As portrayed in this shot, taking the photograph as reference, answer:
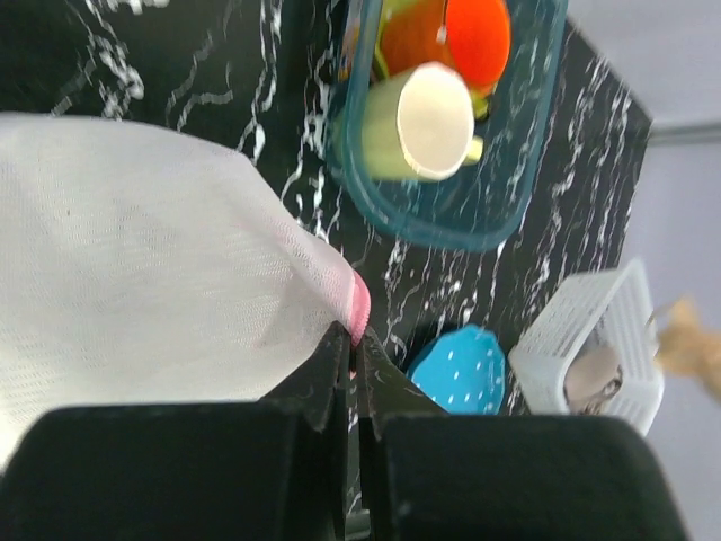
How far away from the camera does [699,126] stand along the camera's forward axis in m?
0.813

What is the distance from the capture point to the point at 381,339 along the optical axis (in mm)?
493

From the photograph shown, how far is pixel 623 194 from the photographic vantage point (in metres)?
0.809

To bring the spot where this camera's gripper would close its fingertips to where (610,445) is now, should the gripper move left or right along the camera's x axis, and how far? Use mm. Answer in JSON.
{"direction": "right", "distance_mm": 21}

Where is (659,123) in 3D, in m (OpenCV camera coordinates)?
(0.578, -0.294, 0.843)

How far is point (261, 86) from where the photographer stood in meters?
0.367

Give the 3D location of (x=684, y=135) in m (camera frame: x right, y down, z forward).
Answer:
(0.616, -0.266, 0.831)

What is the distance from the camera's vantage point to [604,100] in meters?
0.717

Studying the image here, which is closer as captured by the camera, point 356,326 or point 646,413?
point 356,326

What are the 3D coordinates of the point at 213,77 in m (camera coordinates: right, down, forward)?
(-0.117, -0.155, 0.343)

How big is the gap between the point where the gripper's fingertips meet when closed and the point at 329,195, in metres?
0.292

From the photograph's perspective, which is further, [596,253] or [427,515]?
[596,253]

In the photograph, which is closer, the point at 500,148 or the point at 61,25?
the point at 61,25

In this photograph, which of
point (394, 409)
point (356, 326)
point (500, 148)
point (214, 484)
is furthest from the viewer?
point (500, 148)

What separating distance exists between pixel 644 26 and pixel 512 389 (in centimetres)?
55.0

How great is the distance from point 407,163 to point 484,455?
31.5cm

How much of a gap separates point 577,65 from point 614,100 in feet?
0.450

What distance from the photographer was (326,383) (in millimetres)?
92

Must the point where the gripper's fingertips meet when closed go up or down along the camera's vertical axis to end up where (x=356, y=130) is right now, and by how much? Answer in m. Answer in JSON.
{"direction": "up", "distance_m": 0.129}

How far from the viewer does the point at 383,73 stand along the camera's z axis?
0.391 metres

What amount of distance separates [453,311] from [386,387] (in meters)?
0.482

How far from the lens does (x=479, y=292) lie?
58.7 cm

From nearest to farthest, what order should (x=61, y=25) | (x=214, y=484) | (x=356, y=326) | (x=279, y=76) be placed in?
(x=214, y=484) < (x=356, y=326) < (x=61, y=25) < (x=279, y=76)

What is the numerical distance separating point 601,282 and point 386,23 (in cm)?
47.2

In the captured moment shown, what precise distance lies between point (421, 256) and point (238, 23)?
29.6 centimetres

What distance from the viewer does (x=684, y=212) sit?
816 mm

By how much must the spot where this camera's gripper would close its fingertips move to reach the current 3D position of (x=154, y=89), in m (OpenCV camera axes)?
(-0.150, -0.155, 0.170)
